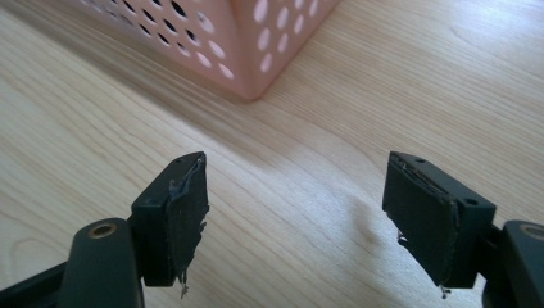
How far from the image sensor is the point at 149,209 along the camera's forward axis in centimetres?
6.5

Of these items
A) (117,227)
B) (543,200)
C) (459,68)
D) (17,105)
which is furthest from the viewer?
(17,105)

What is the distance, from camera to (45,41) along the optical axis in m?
0.20

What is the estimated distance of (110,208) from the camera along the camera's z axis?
5.59 inches

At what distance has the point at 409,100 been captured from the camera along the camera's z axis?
5.85 inches

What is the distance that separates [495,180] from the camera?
0.13 m

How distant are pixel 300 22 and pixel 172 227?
0.12 meters

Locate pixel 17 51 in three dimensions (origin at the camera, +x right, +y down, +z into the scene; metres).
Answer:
(-0.179, -0.072, 0.196)

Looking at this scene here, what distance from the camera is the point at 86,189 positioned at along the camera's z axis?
14.8 cm

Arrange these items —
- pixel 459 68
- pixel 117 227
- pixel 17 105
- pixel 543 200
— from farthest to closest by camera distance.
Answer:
1. pixel 17 105
2. pixel 459 68
3. pixel 543 200
4. pixel 117 227

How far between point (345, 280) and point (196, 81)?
5.25 inches

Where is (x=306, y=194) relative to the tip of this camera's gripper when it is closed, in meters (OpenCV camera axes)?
(0.008, 0.013, 0.022)

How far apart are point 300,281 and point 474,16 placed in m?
0.18

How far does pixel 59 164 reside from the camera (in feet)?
0.51

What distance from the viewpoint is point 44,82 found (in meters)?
0.18

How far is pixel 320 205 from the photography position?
132 millimetres

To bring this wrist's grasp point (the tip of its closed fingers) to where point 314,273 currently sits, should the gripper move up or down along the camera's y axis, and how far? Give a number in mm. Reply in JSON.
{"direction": "down", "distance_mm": 46}

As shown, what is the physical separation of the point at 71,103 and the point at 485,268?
21.3 cm

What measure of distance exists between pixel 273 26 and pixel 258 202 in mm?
82

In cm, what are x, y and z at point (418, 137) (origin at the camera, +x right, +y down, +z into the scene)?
(7.4, -0.8, 14.0)

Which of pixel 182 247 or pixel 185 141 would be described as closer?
pixel 182 247

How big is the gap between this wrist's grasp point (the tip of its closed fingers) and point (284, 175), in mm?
27

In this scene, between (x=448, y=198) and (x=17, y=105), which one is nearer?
(x=448, y=198)

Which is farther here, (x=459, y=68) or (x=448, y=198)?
(x=459, y=68)

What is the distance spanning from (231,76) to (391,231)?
0.346 feet

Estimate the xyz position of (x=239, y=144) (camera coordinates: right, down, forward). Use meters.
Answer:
(-0.017, -0.005, 0.149)

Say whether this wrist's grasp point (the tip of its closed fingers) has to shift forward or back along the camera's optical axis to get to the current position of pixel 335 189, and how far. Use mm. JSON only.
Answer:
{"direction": "forward", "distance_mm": 22}
